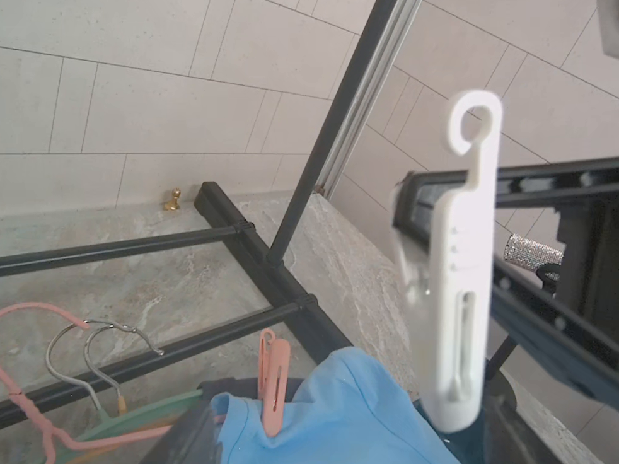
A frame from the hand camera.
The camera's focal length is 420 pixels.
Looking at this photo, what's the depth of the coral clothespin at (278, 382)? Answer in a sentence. From the viewpoint of this photo, the coral clothespin at (278, 382) is 0.321 metres away.
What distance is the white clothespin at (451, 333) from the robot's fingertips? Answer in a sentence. From the end effector fingertips to the white clothespin at (451, 333) it is 0.028 metres.
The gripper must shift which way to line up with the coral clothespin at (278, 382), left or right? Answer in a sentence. The lateral correction needed for the coral clothespin at (278, 382) is to the left.
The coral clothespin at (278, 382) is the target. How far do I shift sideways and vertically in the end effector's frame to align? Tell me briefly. Go 0.056 metres to the left and 0.191 metres down.
